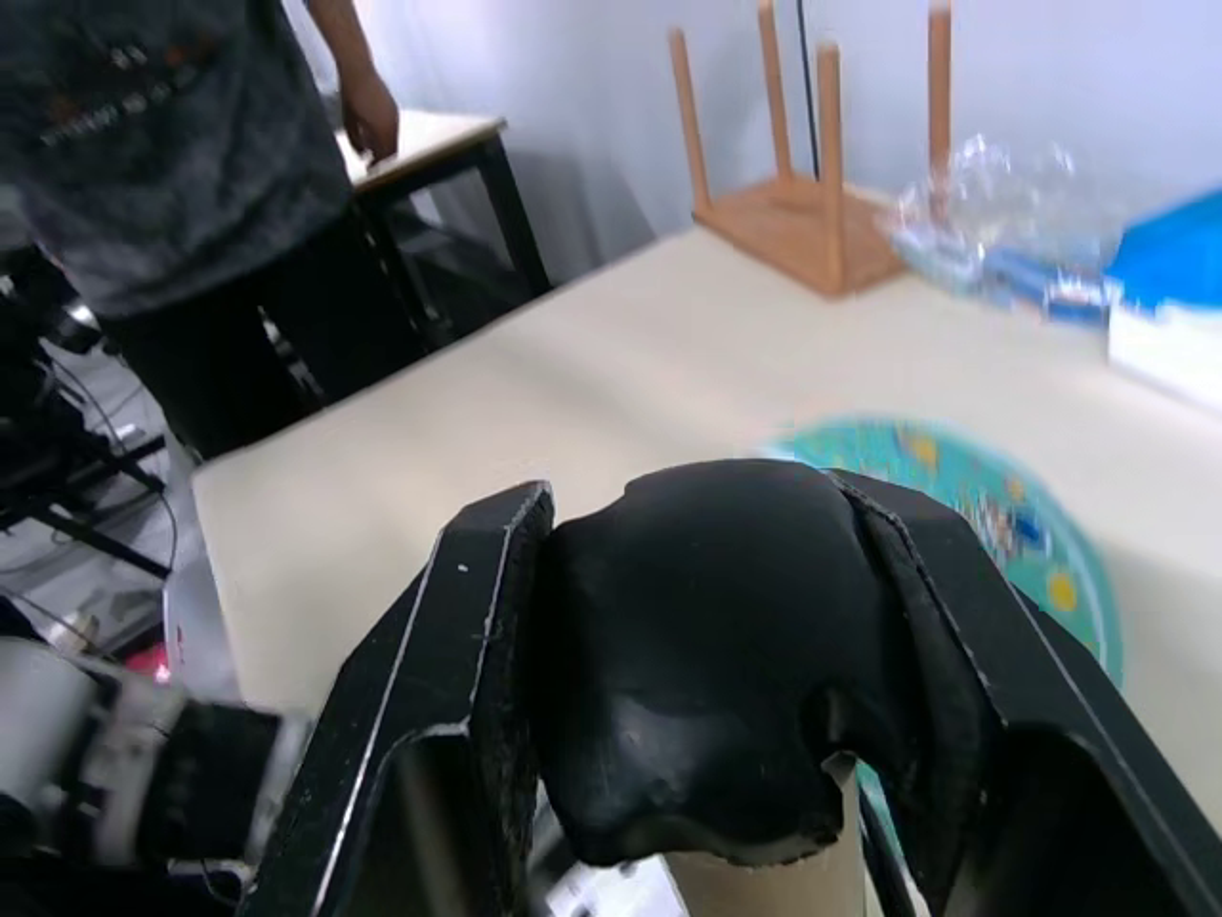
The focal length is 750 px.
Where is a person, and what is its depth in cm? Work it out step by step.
Position in the image: (170, 170)
Edges: (51, 255), (331, 134)
Span in the image = √((331 - 51)² + (255 - 134)²) = 305 px
Real span ≈ 34.5 cm
Distance from the camera = focal length × real span / span in the image = 750 × 34.5 / 305 = 84.8 cm
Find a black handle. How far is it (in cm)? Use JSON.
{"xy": [697, 648], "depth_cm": 6.8}
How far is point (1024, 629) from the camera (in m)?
0.063
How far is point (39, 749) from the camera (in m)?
0.270
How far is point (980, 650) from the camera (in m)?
0.061
